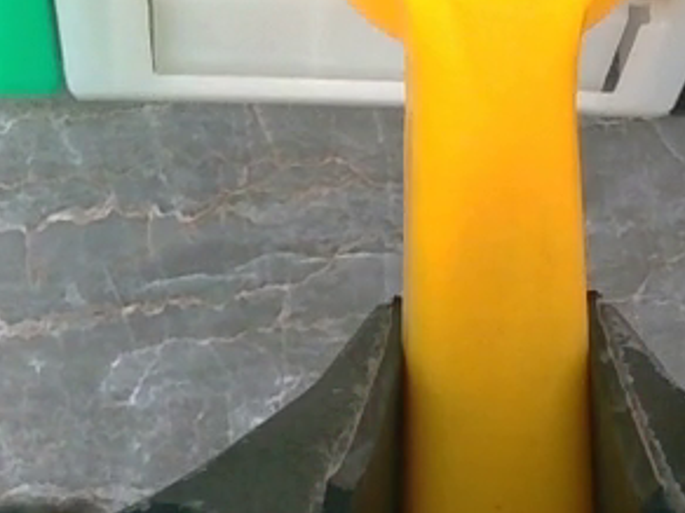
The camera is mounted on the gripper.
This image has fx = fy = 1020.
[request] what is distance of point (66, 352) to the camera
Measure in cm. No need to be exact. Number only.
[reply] 22
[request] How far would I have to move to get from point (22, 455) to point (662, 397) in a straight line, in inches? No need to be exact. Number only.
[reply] 6
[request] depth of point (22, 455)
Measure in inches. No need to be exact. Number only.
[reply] 9
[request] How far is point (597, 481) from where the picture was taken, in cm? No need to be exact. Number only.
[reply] 11
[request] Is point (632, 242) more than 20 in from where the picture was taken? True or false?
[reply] false
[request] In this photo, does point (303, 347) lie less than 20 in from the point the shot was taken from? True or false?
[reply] true
